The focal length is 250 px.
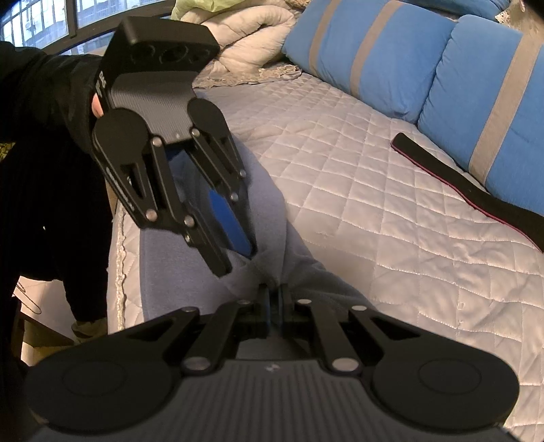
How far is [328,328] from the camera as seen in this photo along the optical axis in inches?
2.96

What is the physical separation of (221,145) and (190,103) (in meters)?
0.05

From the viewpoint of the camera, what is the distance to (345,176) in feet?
1.08

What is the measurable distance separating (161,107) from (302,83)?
65.4cm

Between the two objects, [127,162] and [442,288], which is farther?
[442,288]

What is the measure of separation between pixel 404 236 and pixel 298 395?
0.826ft

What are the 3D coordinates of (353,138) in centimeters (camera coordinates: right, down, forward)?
(14.8, -16.1, 41.0)

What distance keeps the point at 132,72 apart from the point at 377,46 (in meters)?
0.58

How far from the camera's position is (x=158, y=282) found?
8.02 inches

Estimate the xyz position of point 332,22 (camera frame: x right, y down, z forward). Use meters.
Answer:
(0.186, -0.612, 0.544)

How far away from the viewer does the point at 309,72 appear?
2.379 ft

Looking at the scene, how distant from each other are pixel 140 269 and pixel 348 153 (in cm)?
33.6

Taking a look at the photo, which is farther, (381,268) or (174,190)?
(381,268)

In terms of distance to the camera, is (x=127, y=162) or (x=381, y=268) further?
(x=381, y=268)

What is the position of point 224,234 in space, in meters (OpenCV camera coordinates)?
(-0.039, 0.005, 0.214)

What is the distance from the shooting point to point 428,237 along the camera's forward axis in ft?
0.81

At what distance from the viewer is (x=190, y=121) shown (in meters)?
0.18

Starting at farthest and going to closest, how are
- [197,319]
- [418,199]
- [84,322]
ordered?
[84,322] → [418,199] → [197,319]

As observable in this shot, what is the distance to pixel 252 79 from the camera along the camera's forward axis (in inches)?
27.12

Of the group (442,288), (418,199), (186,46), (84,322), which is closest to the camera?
(186,46)

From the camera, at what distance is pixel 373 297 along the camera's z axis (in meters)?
0.20

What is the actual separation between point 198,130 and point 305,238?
0.473ft

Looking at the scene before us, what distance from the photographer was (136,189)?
15.0 cm
